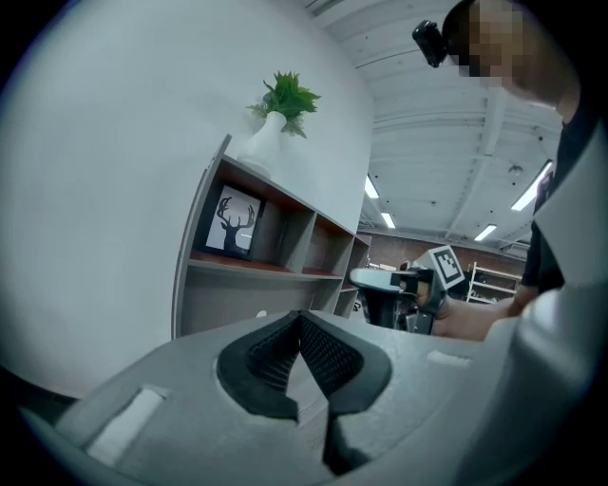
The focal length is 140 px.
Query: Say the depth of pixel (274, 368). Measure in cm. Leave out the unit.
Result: 7.2
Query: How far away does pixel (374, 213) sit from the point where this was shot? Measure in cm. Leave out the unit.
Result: 443.4
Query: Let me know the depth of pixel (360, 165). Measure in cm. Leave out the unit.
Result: 95.1
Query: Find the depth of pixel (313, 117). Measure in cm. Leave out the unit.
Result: 55.2
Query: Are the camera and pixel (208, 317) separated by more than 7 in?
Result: Yes.
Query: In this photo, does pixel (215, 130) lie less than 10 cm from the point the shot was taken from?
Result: No.
